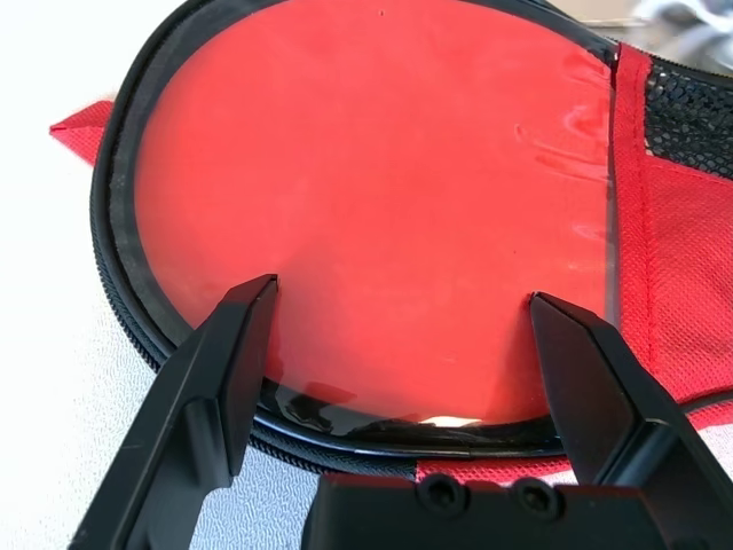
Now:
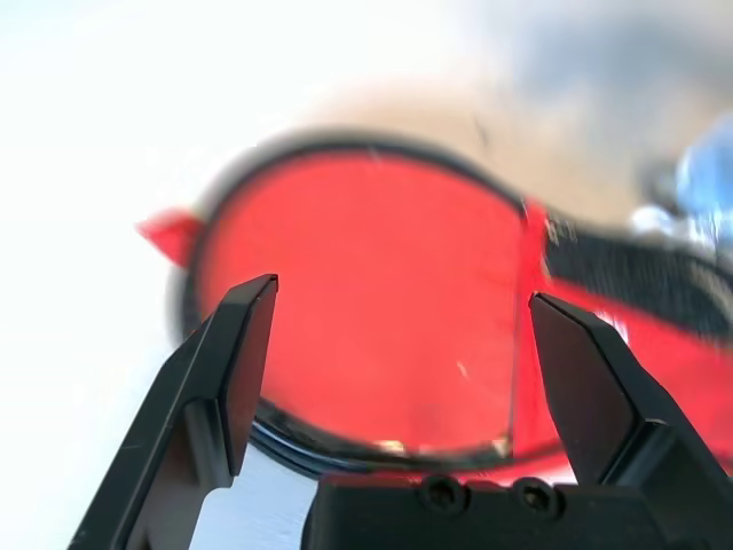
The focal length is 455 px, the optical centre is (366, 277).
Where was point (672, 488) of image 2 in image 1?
on the gripper
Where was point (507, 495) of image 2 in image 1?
on the gripper
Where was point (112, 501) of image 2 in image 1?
on the gripper
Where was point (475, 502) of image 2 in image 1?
on the gripper
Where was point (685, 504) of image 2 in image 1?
on the gripper
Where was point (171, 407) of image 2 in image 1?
on the gripper
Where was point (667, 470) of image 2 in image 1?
on the gripper
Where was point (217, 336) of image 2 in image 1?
on the gripper
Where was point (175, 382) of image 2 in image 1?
on the gripper
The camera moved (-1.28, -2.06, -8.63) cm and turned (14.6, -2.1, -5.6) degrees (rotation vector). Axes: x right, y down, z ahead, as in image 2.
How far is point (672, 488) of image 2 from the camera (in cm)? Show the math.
Match in image 1: it moves with the camera, so can't triangulate
Depth by eye ≈ 7.5 cm
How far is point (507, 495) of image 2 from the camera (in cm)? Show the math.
Match in image 1: it moves with the camera, so can't triangulate
Depth by eye ≈ 6.0 cm
